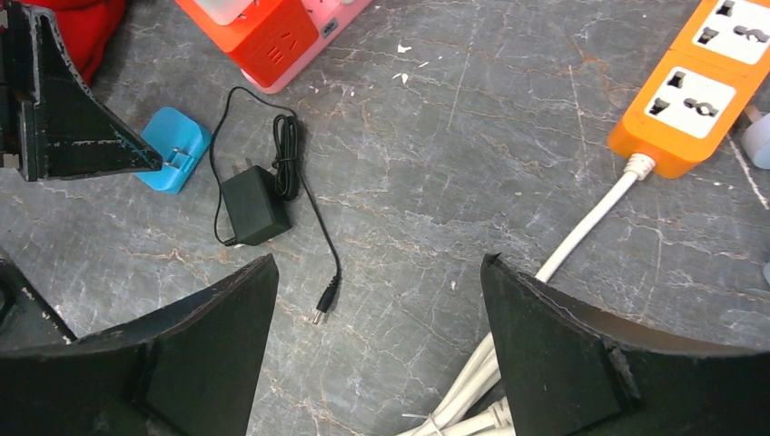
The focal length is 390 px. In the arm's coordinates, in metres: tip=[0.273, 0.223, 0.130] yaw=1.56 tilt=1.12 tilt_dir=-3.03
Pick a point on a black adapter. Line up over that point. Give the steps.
Black adapter: pixel (255, 204)
Spot straight below the gripper: (425, 282)
Offset right in the image ≈ -0.117 m
Offset up in the image ≈ 0.055 m
Image right, in the arm's axes = (cos(yaw), sin(yaw)) = (cos(1.56), sin(1.56)) = (0.011, 1.000)
Image up, in the arm's axes = (-sin(yaw), cos(yaw)) = (-1.000, 0.011)
Move = offset right · image right + offset up · image up = -0.117 · (0.011, 1.000) + 0.055 · (-1.000, 0.011) = (-0.056, -0.116) m
Target = tip + move = (0.273, 0.223) + (-0.056, -0.116) = (0.217, 0.107) m
Length of the move = √((-0.056)² + (-0.116)²) = 0.129 m
Lined up before moving (within 0.02 m)? 0.129 ≥ 0.02, so no
